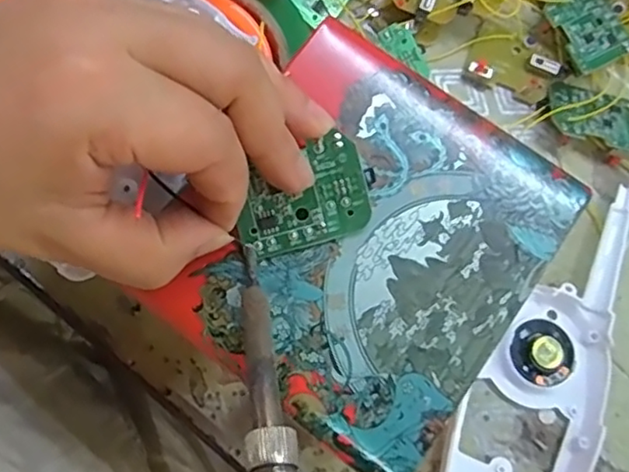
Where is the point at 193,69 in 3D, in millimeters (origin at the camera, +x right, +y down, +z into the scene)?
(-29, -40, 146)

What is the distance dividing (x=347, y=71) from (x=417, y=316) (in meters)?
0.084

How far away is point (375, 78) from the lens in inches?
8.32

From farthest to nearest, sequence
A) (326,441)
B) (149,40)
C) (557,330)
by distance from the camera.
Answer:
(557,330)
(326,441)
(149,40)

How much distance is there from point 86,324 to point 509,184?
188mm

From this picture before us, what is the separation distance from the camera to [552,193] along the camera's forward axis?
210 millimetres

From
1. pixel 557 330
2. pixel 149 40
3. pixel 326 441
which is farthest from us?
pixel 557 330

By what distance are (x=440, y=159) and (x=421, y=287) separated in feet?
0.139

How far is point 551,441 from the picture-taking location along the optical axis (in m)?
0.291

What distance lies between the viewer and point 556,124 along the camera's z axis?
30.2 cm

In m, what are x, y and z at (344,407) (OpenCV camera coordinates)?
(0.008, 0.051, 0.193)

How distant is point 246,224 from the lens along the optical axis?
19.3 centimetres

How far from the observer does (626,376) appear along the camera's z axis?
30.1 centimetres

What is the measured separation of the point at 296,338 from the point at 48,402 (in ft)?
0.702

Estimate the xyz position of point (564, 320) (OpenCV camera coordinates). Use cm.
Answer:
(11.2, 3.7, 29.8)

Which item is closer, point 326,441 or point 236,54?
point 236,54

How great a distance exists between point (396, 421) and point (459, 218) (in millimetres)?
66

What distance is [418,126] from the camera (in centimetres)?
21.0

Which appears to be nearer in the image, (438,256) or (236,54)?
(236,54)

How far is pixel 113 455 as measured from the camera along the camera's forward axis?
345mm

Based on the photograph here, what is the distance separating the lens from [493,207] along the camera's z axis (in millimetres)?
207
